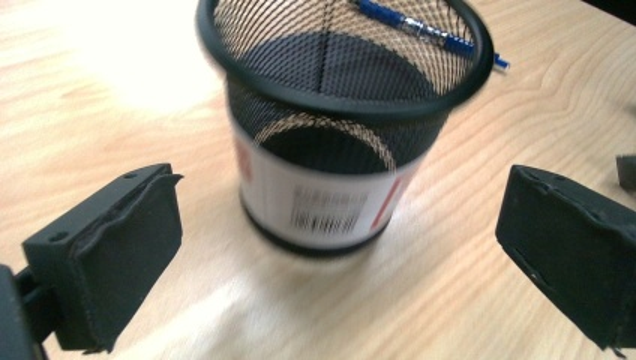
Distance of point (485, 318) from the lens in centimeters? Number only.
14.8
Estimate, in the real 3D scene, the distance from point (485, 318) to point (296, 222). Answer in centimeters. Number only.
9.9
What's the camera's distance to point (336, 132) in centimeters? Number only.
8.9
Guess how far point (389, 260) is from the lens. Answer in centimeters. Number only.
16.0
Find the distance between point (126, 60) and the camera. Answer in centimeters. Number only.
22.4
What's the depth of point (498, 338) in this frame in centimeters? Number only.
14.4
